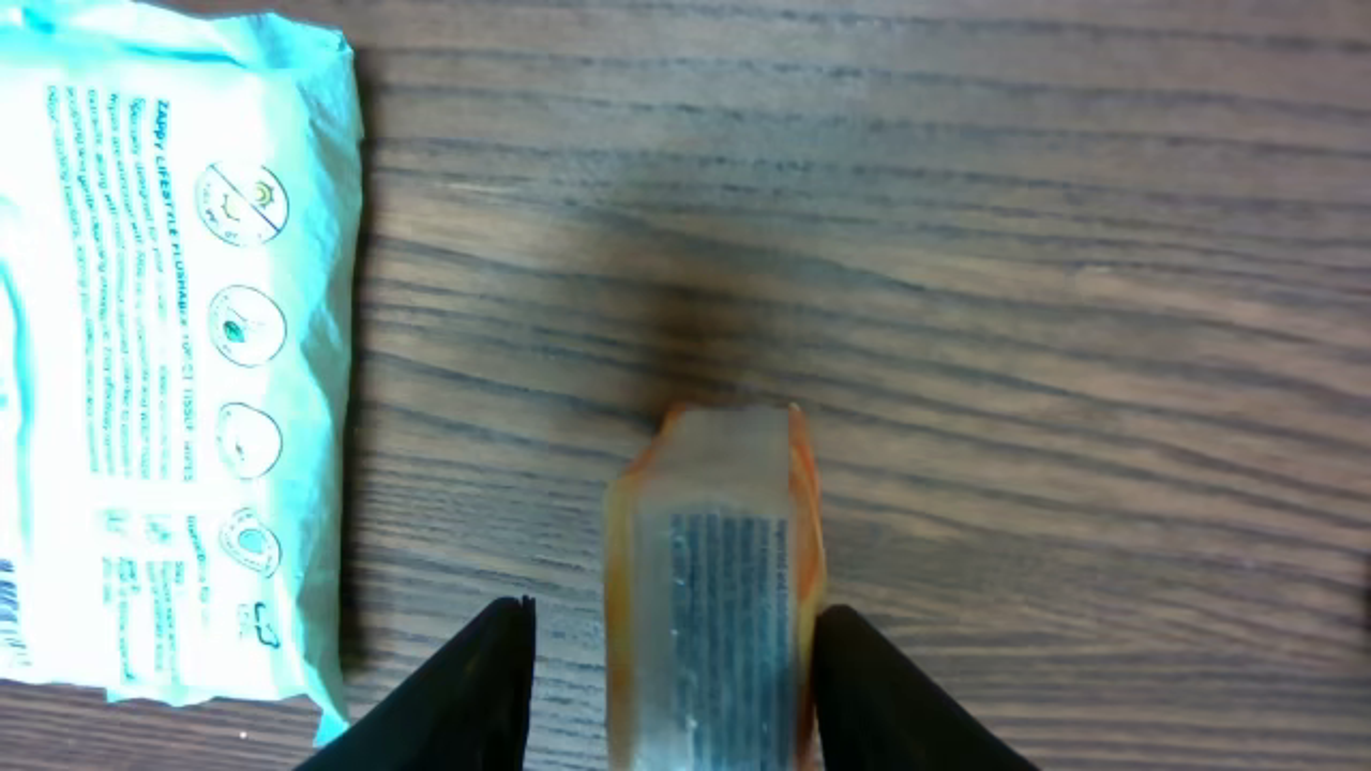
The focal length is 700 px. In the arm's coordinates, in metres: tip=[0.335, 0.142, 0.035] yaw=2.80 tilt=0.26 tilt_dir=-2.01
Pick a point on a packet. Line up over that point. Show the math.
Packet: at (183, 121)
Spot straight below the gripper: (678, 637)
Error right in the image ≈ -0.074 m
Error up in the image ≈ 0.070 m
Image right, in the arm's axes = (cos(yaw), sin(yaw)) = (cos(2.80), sin(2.80)) = (-0.942, 0.335)
Image up, in the arm's axes = (-sin(yaw), cos(yaw)) = (-0.335, -0.942)
Move = error right · image right + error up · image up = -0.074 · (-0.942, 0.335) + 0.070 · (-0.335, -0.942) = (0.046, -0.091) m
Goal = tip + move = (0.335, 0.142) + (0.046, -0.091) = (0.381, 0.051) m
Length of the move = √(0.046² + (-0.091)²) = 0.102 m
Already lined up (within 0.02 m)? 0.102 ≥ 0.02, so no
